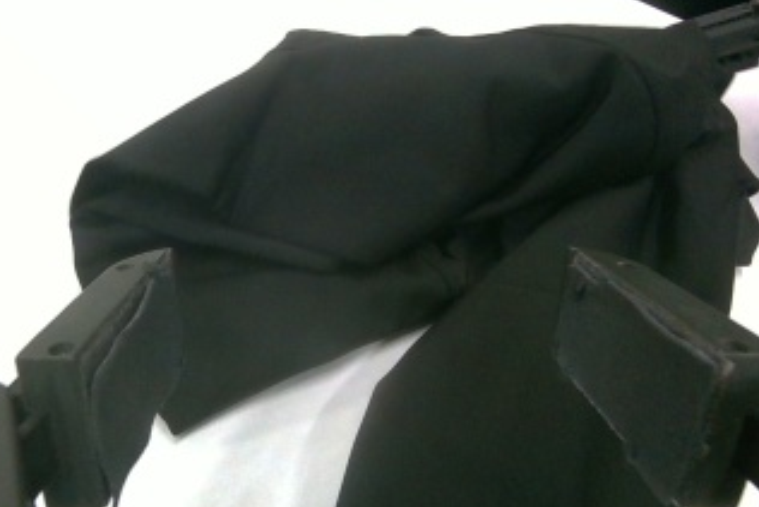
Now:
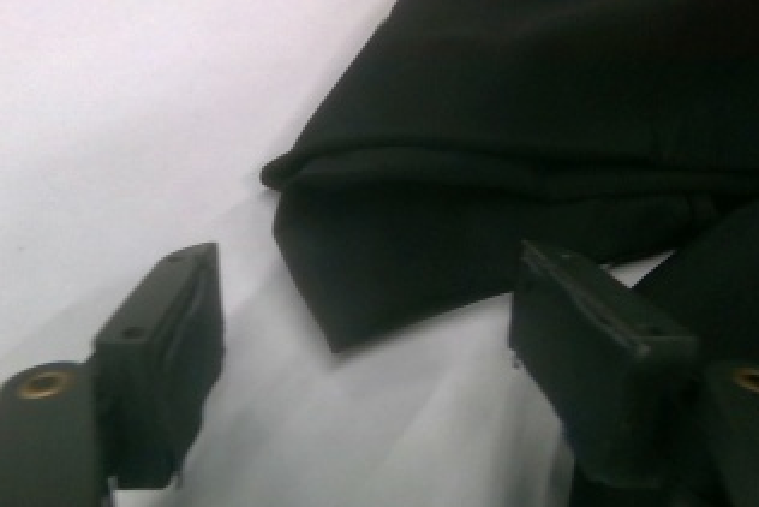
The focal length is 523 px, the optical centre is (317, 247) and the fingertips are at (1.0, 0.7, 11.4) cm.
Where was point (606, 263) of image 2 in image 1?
[378, 340]
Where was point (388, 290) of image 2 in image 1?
[220, 364]
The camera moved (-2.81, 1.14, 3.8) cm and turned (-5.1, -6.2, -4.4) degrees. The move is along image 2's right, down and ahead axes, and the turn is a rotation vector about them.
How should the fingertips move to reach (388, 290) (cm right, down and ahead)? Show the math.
Match in image 1: (220, 364)
Lens distortion: small
Corrected for the turn = (220, 364) rotated by (5.1, 6.2, 4.4) degrees = (272, 309)
Shift in x = 272 - 388 = -116 px
Pixels from centre = 272 - 317 = -45 px
Depth = (focal length * move right - pixels from centre * move ahead) / shift = (523 * (-2.81) - (-45) * 3.8) / (-116) = (-1469.63 - (-171)) / (-116) = -1298.63 / (-116) = 11.2 cm
Right of the camera = (x - centre x) * depth / focal length = (388 - 317) * 11.2 / 523 = 1.5 cm
Down from the camera = (y - centre y) * depth / focal length = (290 - 247) * 11.2 / 523 = 0.9 cm
Offset = (right, down, depth) - fingertips = (1.5, 0.9, 11.2) - (1.0, 0.7, 11.4) = (0.5, 0.2, -0.2) cm
Between the fingers? yes
